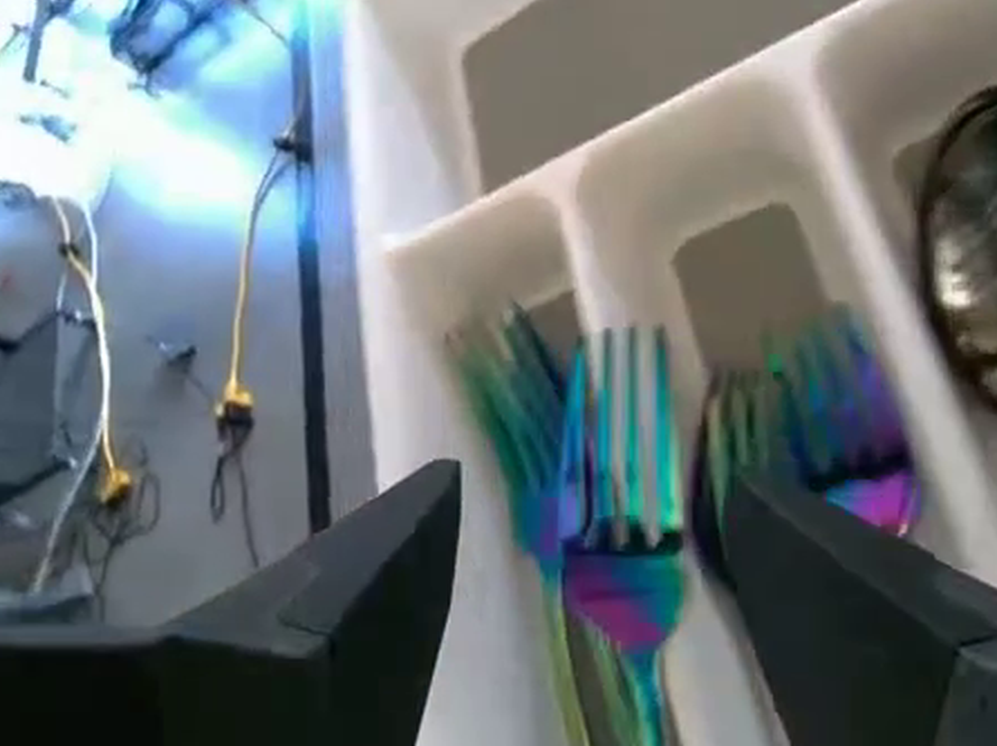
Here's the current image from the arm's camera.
The separation between the fingertips and the rainbow fork at (617,565) measures 59 millimeters.
